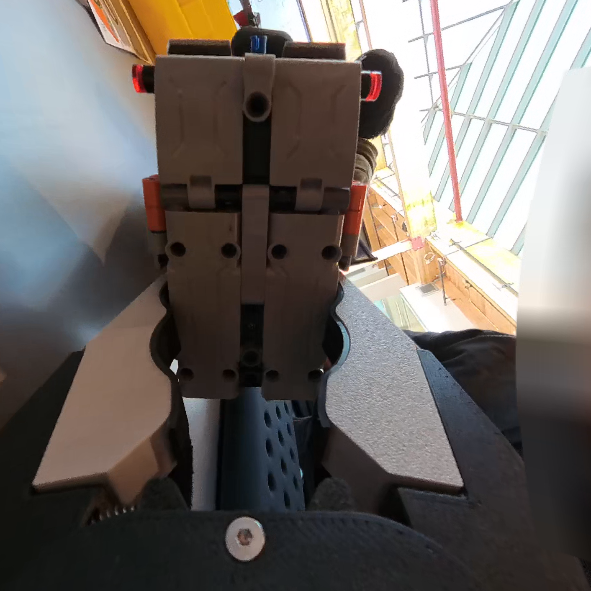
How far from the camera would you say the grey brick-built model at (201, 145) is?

3.6 inches.

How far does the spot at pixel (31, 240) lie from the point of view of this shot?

About 4.4 inches.

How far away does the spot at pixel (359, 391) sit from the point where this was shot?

Depth: 3.2 inches.

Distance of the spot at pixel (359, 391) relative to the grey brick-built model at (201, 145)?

Close to 3.0 inches.

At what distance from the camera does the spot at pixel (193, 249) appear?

The depth is 4.0 inches.

